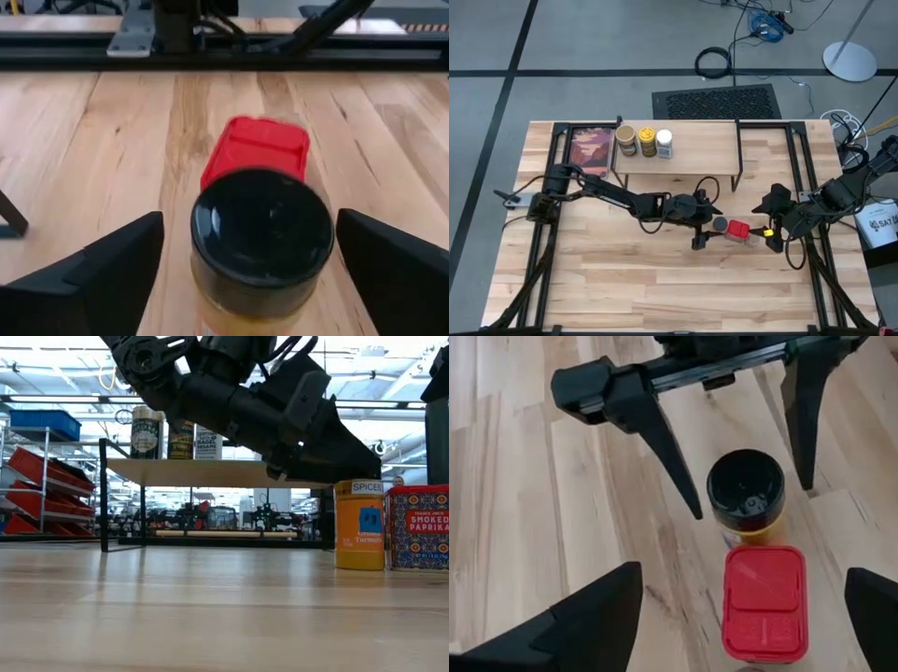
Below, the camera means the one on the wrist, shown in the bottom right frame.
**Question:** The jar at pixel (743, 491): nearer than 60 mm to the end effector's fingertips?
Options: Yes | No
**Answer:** No

